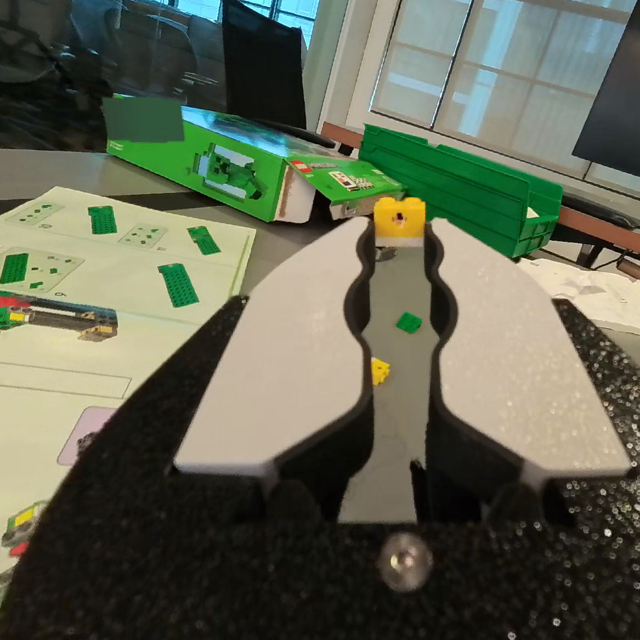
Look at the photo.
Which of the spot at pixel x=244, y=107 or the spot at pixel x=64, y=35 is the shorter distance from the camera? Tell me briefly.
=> It's the spot at pixel x=244, y=107.
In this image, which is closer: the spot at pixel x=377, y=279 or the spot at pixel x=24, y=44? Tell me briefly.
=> The spot at pixel x=377, y=279 is in front.
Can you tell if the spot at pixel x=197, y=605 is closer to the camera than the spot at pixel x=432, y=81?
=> yes
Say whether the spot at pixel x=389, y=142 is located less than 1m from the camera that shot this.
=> yes
